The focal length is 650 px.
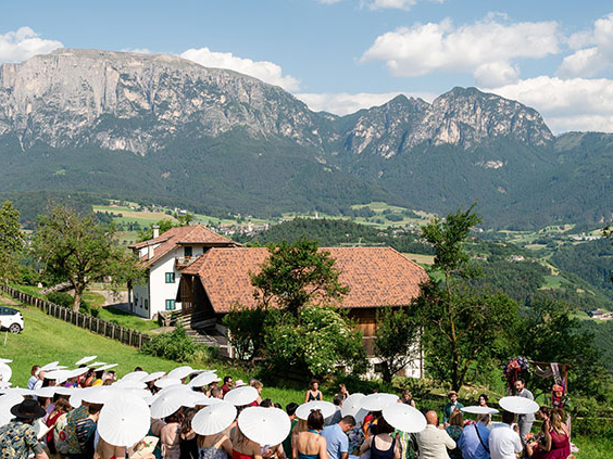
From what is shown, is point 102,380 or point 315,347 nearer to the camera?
point 102,380

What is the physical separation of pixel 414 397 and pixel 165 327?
30.9 meters

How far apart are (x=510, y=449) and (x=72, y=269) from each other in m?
47.5

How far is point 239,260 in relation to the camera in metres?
44.4

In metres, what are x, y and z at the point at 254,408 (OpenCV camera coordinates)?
(-0.65, 2.28, 8.26)

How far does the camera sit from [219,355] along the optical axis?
3129cm

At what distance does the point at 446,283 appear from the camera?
24.7 m

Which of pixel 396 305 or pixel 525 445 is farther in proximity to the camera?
pixel 396 305

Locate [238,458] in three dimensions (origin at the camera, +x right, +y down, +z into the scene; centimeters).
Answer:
(-85, 288, 815)

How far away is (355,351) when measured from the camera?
90.0 feet

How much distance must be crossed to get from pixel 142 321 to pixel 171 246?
679 centimetres

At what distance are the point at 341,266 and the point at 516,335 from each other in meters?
18.1

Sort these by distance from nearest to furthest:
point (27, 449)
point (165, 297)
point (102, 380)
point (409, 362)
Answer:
point (27, 449), point (102, 380), point (409, 362), point (165, 297)

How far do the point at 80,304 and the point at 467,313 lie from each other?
3999 centimetres

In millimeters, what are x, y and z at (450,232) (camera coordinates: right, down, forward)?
(5292, 140, 23730)

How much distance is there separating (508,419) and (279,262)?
18.5 meters

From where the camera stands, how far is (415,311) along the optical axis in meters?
25.8

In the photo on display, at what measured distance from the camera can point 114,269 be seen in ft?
170

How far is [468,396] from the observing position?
29.2 meters

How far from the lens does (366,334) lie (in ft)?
130

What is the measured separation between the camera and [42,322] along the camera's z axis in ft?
125

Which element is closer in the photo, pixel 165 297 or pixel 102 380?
pixel 102 380

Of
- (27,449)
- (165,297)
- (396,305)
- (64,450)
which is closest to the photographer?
(27,449)
